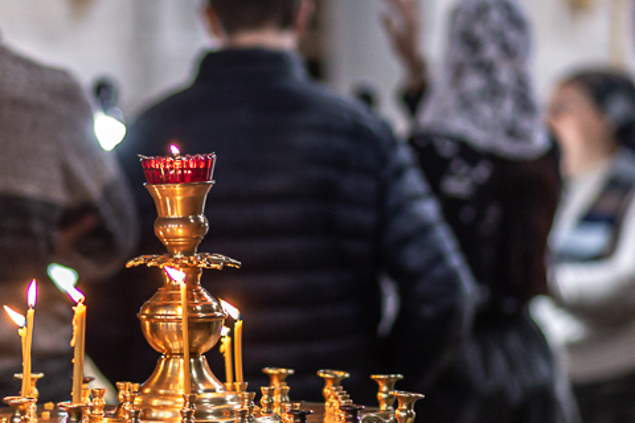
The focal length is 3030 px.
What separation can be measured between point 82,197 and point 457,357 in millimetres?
1614

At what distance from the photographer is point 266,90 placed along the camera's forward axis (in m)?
5.91

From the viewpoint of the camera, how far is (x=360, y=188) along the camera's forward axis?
596 cm

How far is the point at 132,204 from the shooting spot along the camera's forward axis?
5.77 meters

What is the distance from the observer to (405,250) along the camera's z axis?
5.99 m

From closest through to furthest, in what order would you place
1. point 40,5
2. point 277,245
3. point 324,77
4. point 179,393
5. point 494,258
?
point 179,393 < point 277,245 < point 494,258 < point 40,5 < point 324,77

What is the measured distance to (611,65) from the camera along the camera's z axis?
965cm

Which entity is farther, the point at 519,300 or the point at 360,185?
the point at 519,300

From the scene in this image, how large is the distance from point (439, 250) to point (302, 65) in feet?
1.51

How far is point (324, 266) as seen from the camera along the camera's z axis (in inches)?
235

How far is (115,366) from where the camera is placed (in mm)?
5858

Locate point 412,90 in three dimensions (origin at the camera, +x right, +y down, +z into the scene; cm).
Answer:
(24, -31, 769)

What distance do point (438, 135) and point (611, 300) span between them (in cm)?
107

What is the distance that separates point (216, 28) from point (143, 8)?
27.9 ft

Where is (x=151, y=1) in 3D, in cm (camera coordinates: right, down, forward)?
(-80, -101, 1449)

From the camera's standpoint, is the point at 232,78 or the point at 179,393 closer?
the point at 179,393

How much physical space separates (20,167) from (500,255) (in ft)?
6.33

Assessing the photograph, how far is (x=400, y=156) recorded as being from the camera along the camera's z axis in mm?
6023

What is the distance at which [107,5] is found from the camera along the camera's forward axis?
14345 millimetres

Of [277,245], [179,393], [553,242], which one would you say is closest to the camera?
[179,393]

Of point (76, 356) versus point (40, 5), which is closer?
point (76, 356)

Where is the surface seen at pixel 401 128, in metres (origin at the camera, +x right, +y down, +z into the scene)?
(0.44, -0.44, 16.00)

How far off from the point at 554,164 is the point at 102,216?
6.18 ft
